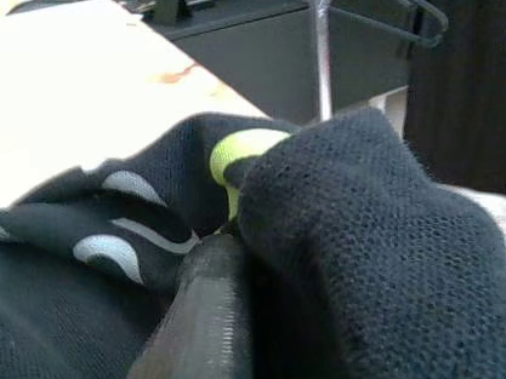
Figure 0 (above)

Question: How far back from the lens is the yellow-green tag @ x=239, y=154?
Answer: about 97 millimeters

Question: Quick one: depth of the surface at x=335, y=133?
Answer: about 74 millimeters

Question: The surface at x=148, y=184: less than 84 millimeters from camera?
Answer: no

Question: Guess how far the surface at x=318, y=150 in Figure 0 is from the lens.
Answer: about 71 millimeters

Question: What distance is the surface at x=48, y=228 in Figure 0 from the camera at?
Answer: about 110 millimeters

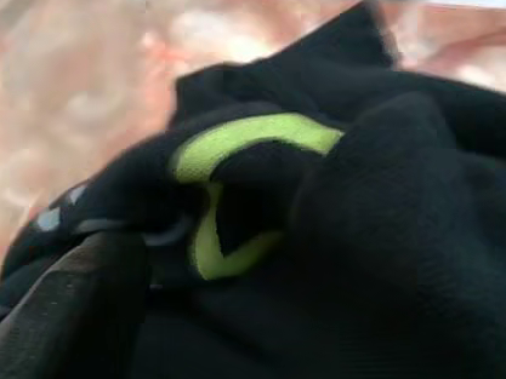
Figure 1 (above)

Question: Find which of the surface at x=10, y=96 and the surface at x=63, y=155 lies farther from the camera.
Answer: the surface at x=10, y=96

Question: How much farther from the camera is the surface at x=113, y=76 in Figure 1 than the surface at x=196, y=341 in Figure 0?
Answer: 251 millimeters

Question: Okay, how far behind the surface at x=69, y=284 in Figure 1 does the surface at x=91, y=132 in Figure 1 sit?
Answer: about 227 millimeters

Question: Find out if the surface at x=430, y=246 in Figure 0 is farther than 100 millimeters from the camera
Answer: no

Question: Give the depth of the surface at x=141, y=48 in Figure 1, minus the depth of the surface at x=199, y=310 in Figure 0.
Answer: 245 millimeters

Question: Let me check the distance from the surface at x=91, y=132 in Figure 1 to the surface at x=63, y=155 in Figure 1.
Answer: about 22 millimeters

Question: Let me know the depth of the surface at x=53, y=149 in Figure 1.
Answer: about 308 millimeters

